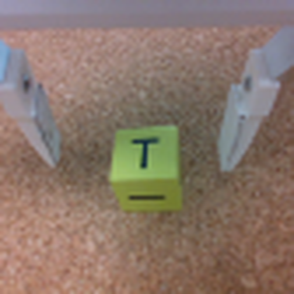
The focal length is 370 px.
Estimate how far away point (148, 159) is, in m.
0.191
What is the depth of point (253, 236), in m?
0.193
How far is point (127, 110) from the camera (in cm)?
26.5
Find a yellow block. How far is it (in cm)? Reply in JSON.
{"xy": [145, 169], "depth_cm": 18.8}
